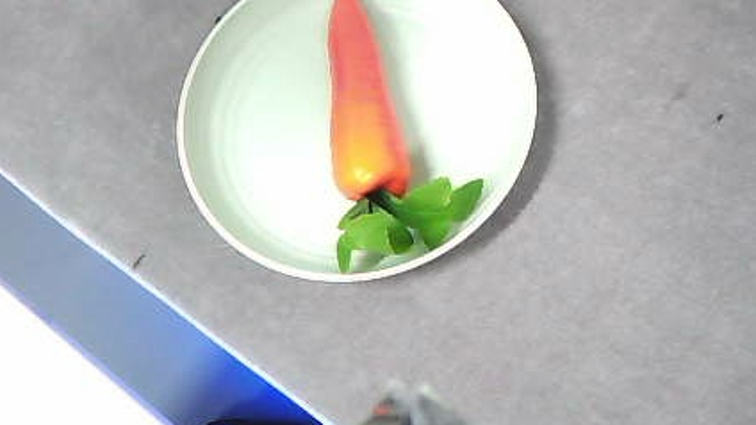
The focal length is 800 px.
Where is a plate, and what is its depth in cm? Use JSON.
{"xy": [255, 159], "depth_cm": 46.1}
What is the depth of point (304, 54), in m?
0.481
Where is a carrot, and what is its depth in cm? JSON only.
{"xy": [369, 150], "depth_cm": 41.2}
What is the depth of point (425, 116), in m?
0.459
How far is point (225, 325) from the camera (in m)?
0.437
